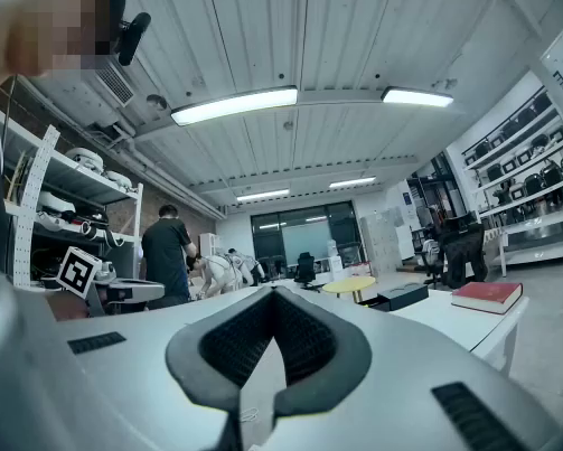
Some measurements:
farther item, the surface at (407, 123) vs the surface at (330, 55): The surface at (407, 123).
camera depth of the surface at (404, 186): 5.30 m.
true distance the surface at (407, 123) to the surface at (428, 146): 1.57 m.
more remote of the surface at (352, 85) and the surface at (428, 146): The surface at (428, 146).
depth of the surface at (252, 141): 2.44 m.
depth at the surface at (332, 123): 2.27 m.
